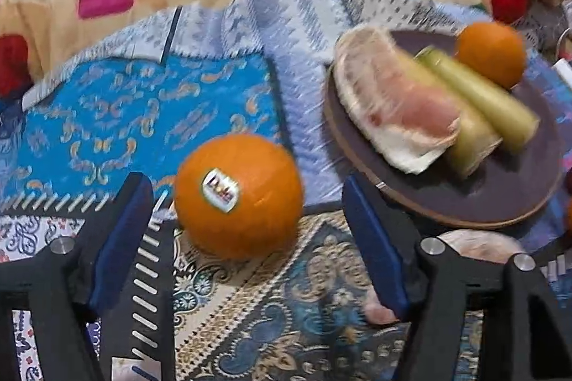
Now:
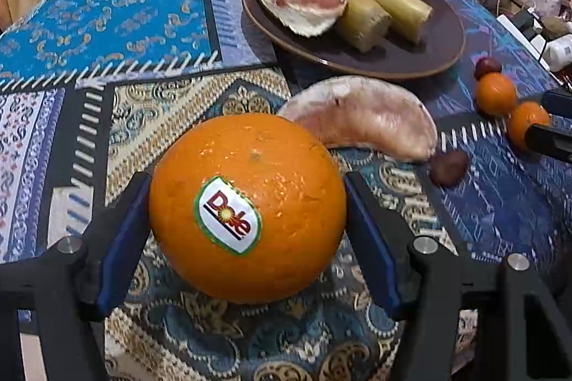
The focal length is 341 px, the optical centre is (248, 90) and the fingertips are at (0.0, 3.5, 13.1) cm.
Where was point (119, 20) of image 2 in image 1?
[169, 121]
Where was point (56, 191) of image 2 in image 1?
[115, 361]
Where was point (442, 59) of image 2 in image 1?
[545, 186]
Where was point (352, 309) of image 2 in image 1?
out of view
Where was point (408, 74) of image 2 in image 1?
[516, 219]
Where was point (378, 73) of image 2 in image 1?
[488, 223]
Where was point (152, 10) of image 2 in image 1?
[210, 108]
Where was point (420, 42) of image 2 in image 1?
[517, 152]
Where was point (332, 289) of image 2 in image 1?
out of view
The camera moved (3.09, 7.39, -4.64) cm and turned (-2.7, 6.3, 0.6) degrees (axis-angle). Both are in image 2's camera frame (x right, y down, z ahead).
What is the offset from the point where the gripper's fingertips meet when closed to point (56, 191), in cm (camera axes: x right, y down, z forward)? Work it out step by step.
Match in image 1: (115, 361)
Lens distortion: too large to triangulate
Estimated depth ≈ 16.5 cm
Right of the camera ≈ -11.0 cm
Down from the camera ≈ 5.7 cm
From the fingertips = (right, down, depth) − fingertips = (-11.0, 5.7, 16.5) − (0.0, 3.5, 13.1) = (-11.0, 2.2, 3.4) cm
Between the fingers? no
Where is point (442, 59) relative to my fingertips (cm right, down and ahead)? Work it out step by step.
Match in image 1: (545, 186)
Lens distortion: too large to triangulate
Estimated depth ≈ 22.2 cm
Right of the camera ≈ 14.4 cm
Down from the camera ≈ -2.3 cm
From the fingertips = (right, down, depth) − fingertips = (14.4, -2.3, 22.2) − (0.0, 3.5, 13.1) = (14.4, -5.8, 9.1) cm
Between the fingers? no
